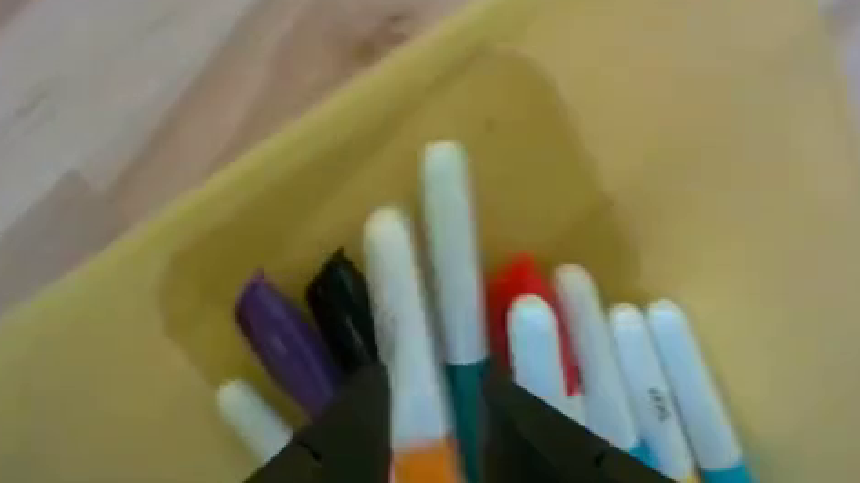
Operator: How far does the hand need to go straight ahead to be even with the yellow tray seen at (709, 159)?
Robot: Something like 2.0 inches.
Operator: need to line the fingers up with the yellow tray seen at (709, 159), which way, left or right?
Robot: Right, that's it.
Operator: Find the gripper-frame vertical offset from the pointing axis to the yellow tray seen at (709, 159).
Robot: 1.4 inches up relative to the gripper axis.
